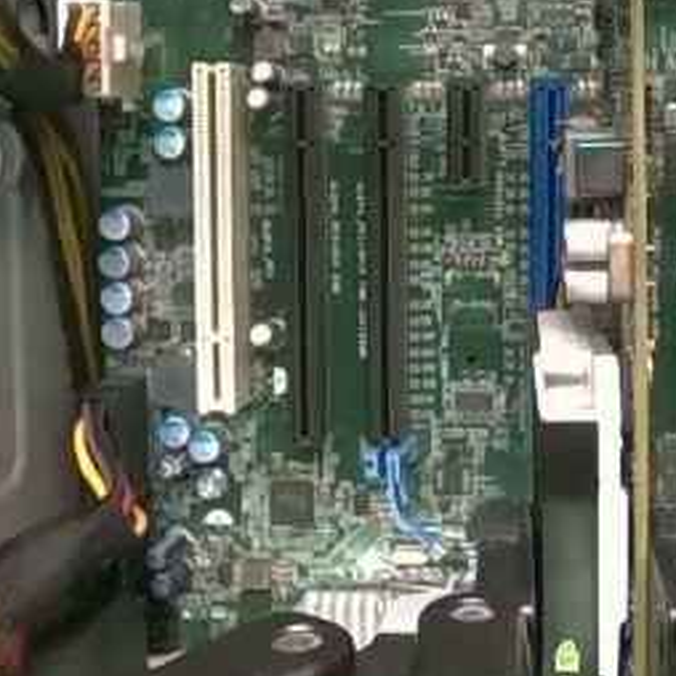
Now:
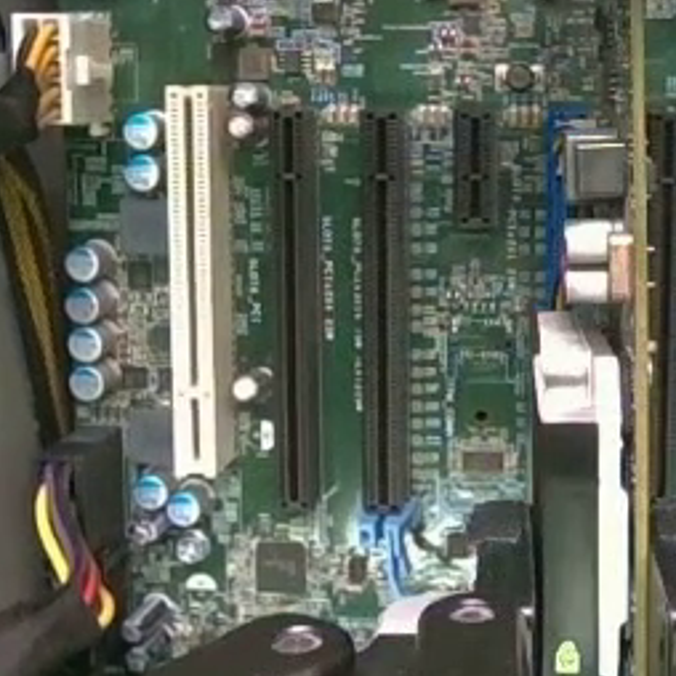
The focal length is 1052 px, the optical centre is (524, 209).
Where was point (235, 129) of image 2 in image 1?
[253, 101]
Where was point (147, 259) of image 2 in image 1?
[172, 221]
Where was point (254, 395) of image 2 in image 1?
[268, 341]
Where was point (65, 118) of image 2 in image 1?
[103, 90]
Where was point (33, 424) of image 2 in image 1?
[67, 372]
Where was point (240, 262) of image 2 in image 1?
[255, 223]
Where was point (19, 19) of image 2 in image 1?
[64, 3]
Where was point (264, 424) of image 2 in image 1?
[277, 371]
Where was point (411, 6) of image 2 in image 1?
out of view
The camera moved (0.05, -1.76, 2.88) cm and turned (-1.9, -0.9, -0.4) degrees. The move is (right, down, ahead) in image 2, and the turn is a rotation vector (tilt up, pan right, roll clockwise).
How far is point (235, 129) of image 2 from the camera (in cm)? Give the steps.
In image 1: (253, 101)
Lens distortion: small
Corrected for the turn = (253, 101) rotated by (1.9, 0.9, 0.4) degrees = (270, 64)
Disparity in y = 64 - 129 = -65 px
Pixels from centre = 64 - 209 = -145 px
Depth = (focal length · move down - pixels from centre · move ahead) / disparity = (1052 · (-1.76) - (-145) · 2.88) / (-65) = (-1851.52 - (-417.6)) / (-65) = -1433.92 / (-65) = 22.1 cm
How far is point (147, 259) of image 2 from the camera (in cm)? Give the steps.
In image 1: (172, 221)
Lens distortion: small
Corrected for the turn = (172, 221) rotated by (1.9, 0.9, 0.4) degrees = (190, 184)
Disparity in y = 184 - 259 = -75 px
Pixels from centre = 184 - 209 = -25 px
Depth = (focal length · move down - pixels from centre · move ahead) / disparity = (1052 · (-1.76) - (-25) · 2.88) / (-75) = (-1851.52 - (-72)) / (-75) = -1779.52 / (-75) = 23.7 cm
